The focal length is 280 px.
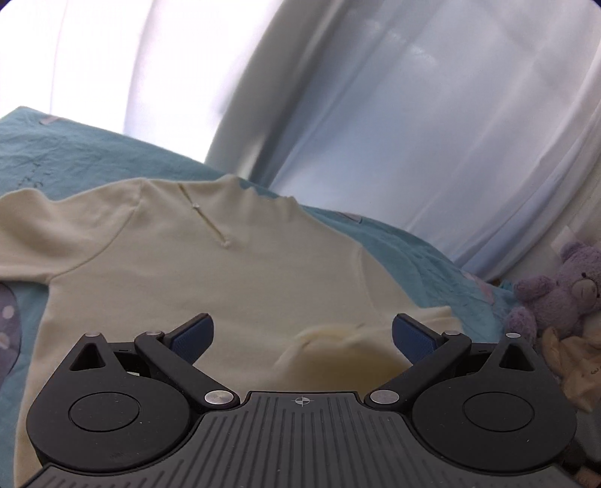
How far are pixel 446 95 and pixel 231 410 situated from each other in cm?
57.3

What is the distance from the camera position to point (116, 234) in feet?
0.88

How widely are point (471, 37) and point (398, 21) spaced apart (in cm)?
15.1

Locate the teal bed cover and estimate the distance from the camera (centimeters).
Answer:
(94, 161), 32.3 centimeters

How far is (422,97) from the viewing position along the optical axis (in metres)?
0.43

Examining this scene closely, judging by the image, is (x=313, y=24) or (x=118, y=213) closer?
(x=118, y=213)

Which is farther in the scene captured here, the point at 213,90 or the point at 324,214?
the point at 324,214

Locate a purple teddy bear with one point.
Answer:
(556, 292)

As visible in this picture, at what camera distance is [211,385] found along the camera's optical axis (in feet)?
0.21

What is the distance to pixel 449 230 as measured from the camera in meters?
0.65

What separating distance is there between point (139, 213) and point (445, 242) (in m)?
0.70

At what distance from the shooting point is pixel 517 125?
43.6cm

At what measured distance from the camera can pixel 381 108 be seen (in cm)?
45.0

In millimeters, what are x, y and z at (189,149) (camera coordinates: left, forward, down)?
(208, 471, -185)

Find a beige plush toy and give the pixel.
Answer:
[574, 360]

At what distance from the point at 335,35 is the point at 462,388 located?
0.48 metres

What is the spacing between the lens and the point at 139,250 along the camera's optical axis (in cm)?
26.9

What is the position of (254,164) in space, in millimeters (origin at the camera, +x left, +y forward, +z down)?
(87, 514, -161)

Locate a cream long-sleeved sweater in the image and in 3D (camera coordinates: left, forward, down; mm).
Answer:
(225,285), at (80, 291, 39)

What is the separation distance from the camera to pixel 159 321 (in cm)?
22.8
